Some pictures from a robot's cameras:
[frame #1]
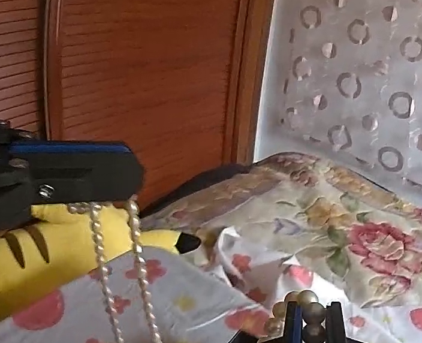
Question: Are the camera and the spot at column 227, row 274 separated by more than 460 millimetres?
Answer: yes

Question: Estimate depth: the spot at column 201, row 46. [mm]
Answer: 1152 millimetres

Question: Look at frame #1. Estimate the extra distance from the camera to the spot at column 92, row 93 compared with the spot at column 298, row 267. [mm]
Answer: 167 millimetres

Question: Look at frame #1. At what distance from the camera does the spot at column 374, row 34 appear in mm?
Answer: 1770 millimetres

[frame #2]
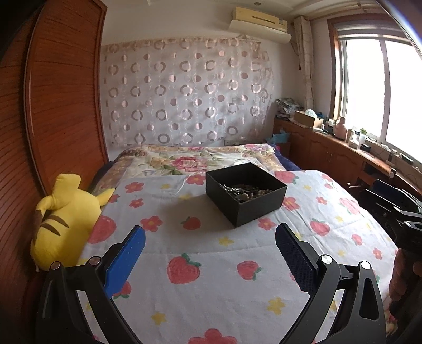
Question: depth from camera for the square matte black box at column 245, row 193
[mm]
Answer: 331 millimetres

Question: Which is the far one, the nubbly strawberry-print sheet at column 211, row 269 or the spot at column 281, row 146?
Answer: the spot at column 281, row 146

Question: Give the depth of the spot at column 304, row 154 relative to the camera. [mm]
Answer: 1640 millimetres

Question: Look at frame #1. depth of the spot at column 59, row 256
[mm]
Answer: 694 millimetres

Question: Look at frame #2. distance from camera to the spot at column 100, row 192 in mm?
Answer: 719 millimetres

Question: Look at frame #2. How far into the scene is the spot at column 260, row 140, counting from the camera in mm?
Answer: 2226 millimetres

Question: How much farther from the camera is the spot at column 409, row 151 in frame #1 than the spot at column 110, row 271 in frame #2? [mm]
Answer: 1737 millimetres

